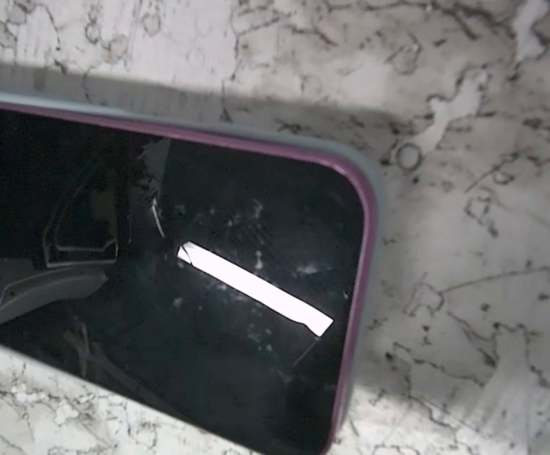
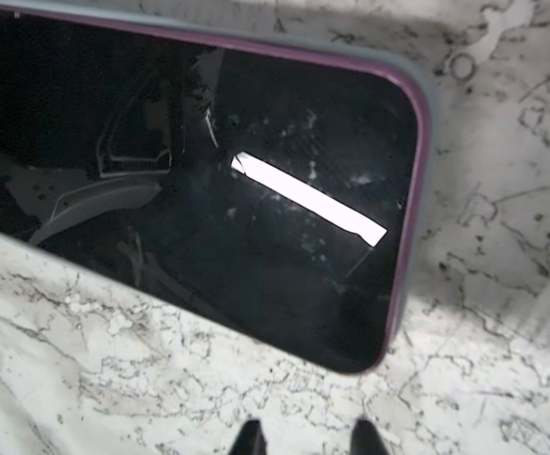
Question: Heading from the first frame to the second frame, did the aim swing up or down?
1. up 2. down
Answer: 2

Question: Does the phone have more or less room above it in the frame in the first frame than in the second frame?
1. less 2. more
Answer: 2

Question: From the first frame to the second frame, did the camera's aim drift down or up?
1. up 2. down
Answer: 2

